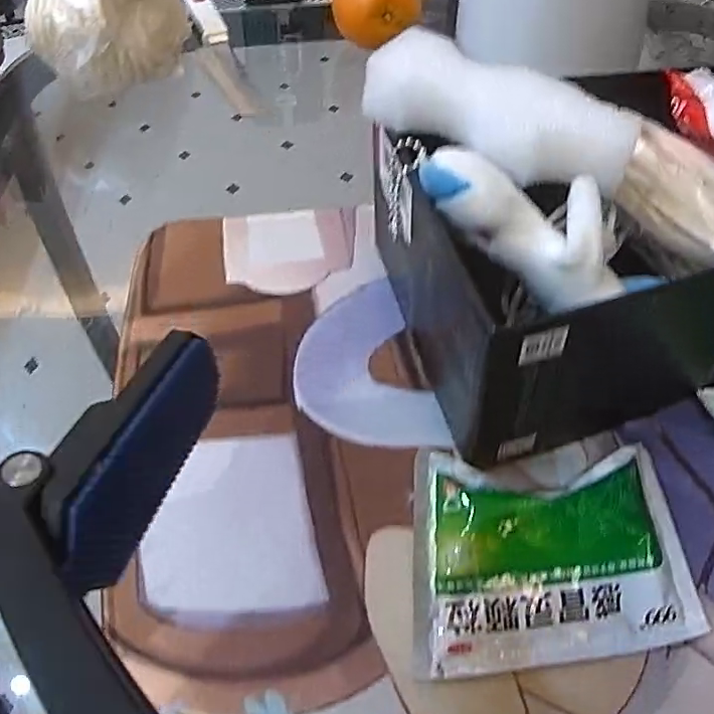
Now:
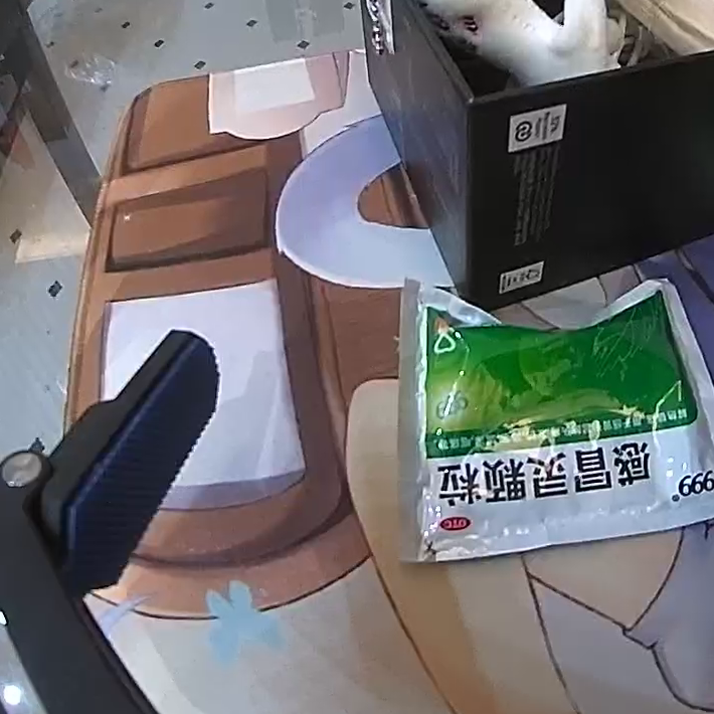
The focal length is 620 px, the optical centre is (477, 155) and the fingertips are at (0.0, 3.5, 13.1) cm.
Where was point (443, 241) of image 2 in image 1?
[448, 407]
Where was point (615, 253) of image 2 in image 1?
[597, 422]
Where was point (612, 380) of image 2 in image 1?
[593, 533]
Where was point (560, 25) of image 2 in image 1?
[564, 239]
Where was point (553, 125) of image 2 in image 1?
[557, 342]
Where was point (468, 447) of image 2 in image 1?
[471, 587]
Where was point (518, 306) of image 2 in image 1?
[512, 466]
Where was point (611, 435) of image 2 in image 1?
[590, 578]
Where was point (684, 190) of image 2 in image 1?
[659, 373]
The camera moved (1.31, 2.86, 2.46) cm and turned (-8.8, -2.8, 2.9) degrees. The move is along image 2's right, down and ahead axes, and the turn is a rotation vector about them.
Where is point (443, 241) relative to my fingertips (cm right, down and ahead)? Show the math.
Same point in image 1: (448, 407)
Lens distortion: too large to triangulate
Depth by eye ≈ 17.1 cm
Right of the camera = (x - centre x) × depth / focal length = (443 - 477) × 17.1 / 620 = -0.9 cm
Down from the camera = (y - centre y) × depth / focal length = (241 - 155) × 17.1 / 620 = 2.4 cm
From the fingertips = (right, down, depth) - fingertips = (-0.9, 2.4, 17.1) - (0.0, 3.5, 13.1) = (-0.9, -1.1, 4.0) cm
Is that point where the fingertips would close? no
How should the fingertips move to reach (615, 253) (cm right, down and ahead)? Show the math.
Same point in image 1: (597, 422)
Lens distortion: too large to triangulate
Depth by eye ≈ 17.3 cm
Right of the camera ≈ 4.0 cm
Down from the camera ≈ 2.8 cm
From the fingertips = (right, down, depth) - fingertips = (4.0, 2.8, 17.3) - (0.0, 3.5, 13.1) = (4.0, -0.7, 4.2) cm
Is that point where the fingertips would close? no
